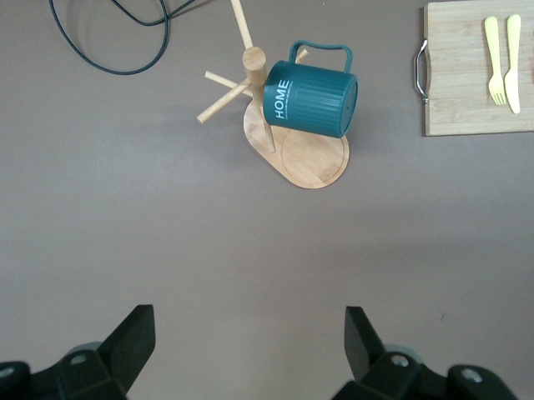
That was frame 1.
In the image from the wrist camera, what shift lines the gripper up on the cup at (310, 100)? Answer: Right: 5.7 cm; up: 16.1 cm
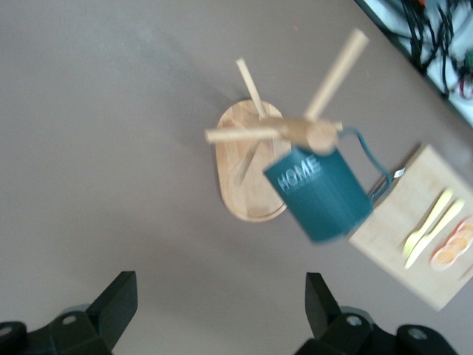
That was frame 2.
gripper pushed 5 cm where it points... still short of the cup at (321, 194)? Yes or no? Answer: Yes
